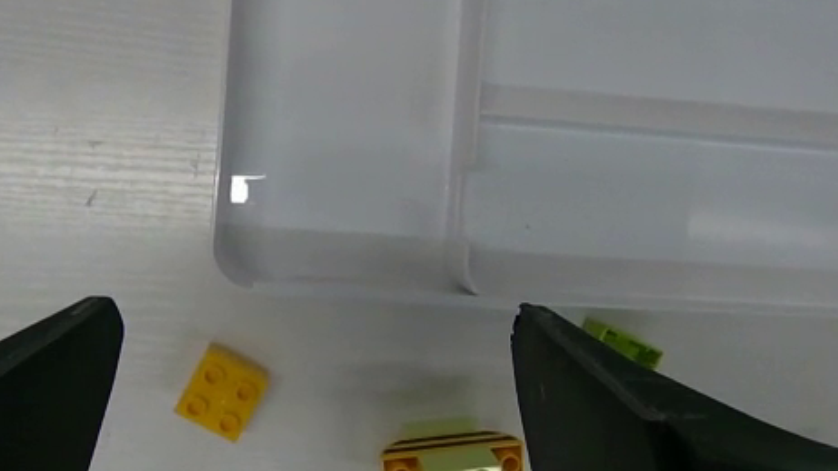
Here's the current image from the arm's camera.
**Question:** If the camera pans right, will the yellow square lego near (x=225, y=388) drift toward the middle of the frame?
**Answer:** no

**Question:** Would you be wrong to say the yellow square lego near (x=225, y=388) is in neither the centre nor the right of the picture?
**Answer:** no

